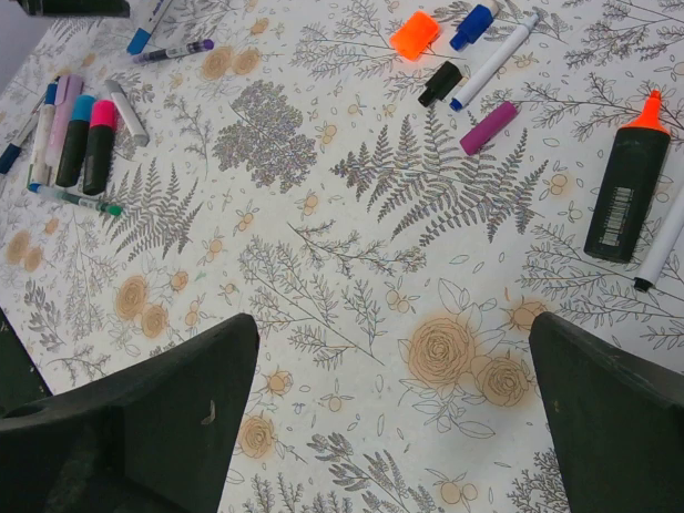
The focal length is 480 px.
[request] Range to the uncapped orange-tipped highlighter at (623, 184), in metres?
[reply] about 0.241 metres
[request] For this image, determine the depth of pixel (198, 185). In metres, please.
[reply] about 0.442 metres
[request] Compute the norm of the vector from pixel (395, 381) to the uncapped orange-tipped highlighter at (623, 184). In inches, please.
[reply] about 6.8 inches
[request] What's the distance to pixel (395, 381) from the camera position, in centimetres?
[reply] about 29.0 centimetres
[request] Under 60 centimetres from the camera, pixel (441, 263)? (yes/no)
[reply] yes
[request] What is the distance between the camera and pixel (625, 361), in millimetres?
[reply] about 93 millimetres
